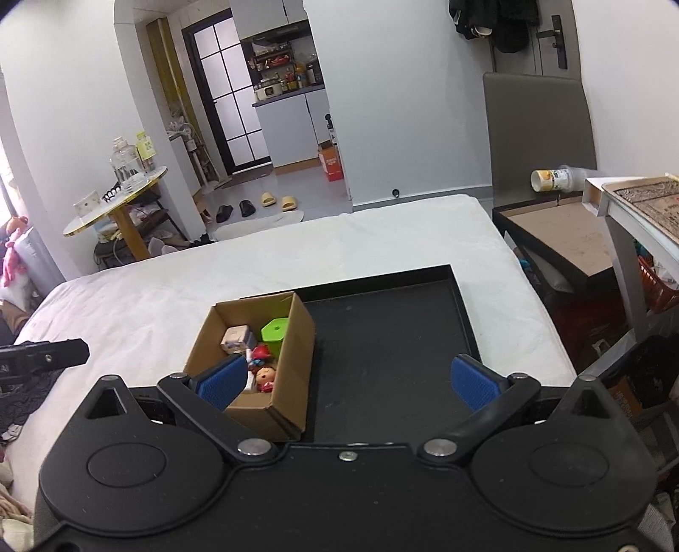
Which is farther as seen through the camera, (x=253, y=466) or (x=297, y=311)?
(x=297, y=311)

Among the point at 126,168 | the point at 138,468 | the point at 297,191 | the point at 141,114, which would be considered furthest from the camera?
the point at 297,191

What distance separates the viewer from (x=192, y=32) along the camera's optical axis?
226.2cm

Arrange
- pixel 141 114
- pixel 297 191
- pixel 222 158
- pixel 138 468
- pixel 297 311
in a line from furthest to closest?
pixel 222 158, pixel 297 191, pixel 141 114, pixel 297 311, pixel 138 468

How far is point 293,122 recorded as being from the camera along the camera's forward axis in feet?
8.417

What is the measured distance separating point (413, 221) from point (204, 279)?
558 millimetres

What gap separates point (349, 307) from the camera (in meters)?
0.560

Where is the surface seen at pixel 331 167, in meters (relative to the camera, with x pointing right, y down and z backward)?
(-0.136, -0.885, -2.354)

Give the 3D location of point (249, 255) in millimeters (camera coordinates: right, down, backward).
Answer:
(-264, -68, -811)

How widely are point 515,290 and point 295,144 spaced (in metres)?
2.674

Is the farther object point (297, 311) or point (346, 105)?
point (346, 105)

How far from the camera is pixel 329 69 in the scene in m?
1.403

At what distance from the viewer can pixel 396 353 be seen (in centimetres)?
45.9

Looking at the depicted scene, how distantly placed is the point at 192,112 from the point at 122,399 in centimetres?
372.1

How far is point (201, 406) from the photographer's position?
0.070 m

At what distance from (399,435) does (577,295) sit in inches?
16.36

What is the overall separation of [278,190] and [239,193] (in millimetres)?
468

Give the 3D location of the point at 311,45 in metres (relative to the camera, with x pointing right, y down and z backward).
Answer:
(-0.362, -2.309, -2.456)

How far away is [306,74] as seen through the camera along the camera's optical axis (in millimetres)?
2550

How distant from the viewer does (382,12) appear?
115.9cm

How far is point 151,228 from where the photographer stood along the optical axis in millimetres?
1568

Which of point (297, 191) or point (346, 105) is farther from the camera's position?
point (297, 191)

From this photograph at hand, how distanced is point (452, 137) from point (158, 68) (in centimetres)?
308.5
